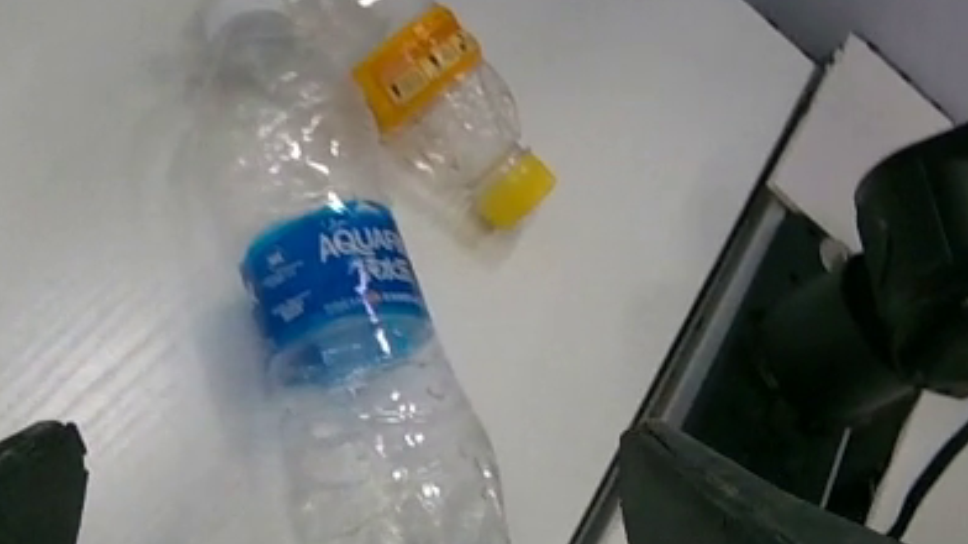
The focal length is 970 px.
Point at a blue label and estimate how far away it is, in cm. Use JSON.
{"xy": [329, 268], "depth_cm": 30.5}
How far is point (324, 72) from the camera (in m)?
0.35
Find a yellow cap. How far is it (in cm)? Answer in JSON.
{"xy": [512, 196], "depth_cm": 39.6}
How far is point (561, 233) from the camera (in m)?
0.44
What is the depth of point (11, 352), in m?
0.31
